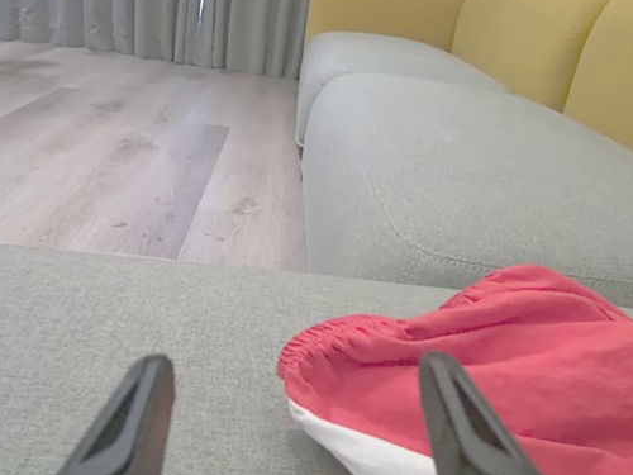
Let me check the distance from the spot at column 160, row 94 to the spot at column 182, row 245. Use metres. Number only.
1.562

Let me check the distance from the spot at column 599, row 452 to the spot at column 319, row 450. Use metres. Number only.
0.100

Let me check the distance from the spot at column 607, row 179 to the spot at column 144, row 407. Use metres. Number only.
0.804

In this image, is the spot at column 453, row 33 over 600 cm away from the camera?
No.

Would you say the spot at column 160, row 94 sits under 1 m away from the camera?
No.

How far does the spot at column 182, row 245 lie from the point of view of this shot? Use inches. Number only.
51.2

